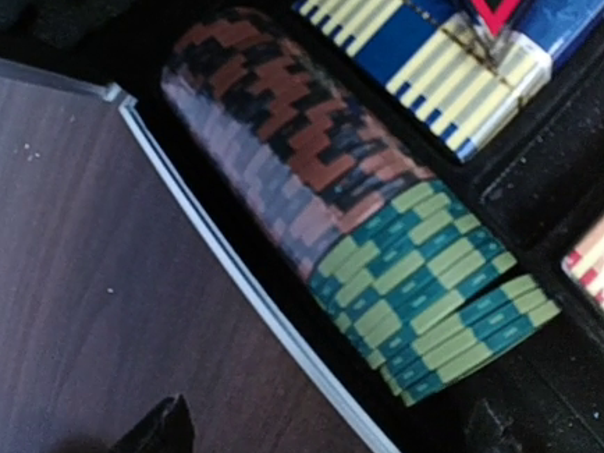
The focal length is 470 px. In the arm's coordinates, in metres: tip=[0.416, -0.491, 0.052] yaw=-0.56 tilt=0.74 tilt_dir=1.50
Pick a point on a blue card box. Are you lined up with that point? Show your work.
Blue card box: at (440, 84)
Where the gripper would land if lowered vertically: (335, 422)
Offset right in the picture ≈ 0.025 m
Offset up in the picture ≈ 0.077 m
Picture right, in the arm's axes = (cos(yaw), sin(yaw)) = (cos(-0.56), sin(-0.56)) = (0.847, -0.531)
Picture up, in the arm's axes = (-sin(yaw), cos(yaw)) = (0.531, 0.847)
Move = offset right · picture right + offset up · picture up = 0.025 · (0.847, -0.531) + 0.077 · (0.531, 0.847) = (0.062, 0.052) m
New position = tip + move = (0.416, -0.491) + (0.062, 0.052) = (0.478, -0.439) m
Length of the move = √(0.062² + 0.052²) = 0.081 m
Lined up (within 0.02 m)? 0.081 ≥ 0.02, so no
